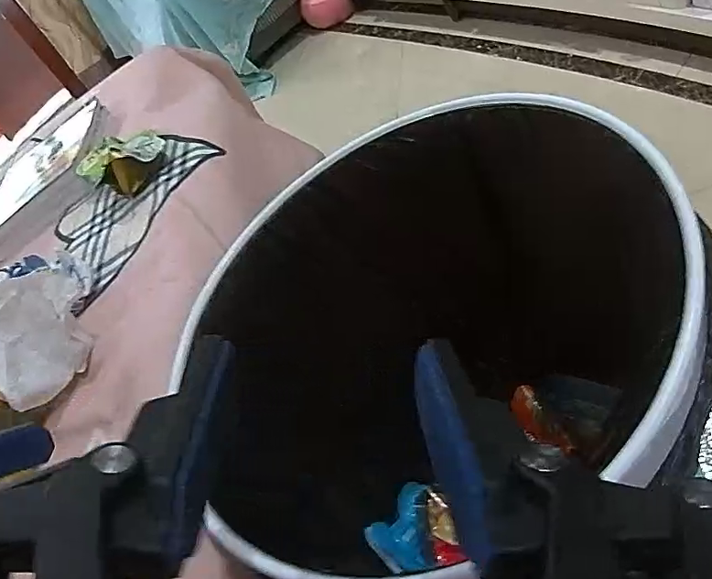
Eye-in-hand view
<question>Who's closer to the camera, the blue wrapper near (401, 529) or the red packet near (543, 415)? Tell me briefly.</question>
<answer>Looks like the blue wrapper.</answer>
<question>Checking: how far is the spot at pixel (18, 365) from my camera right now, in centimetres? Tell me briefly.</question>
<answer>Roughly 27.2 cm.</answer>
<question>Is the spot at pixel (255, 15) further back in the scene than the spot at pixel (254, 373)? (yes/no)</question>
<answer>yes</answer>
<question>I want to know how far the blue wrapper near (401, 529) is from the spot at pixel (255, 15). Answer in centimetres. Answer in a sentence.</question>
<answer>My estimate is 168.6 cm.</answer>
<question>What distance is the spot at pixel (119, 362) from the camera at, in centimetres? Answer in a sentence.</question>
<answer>It's about 28.9 cm away.</answer>
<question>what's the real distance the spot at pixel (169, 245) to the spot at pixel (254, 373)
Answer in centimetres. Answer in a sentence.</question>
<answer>I get 12.1 cm.</answer>
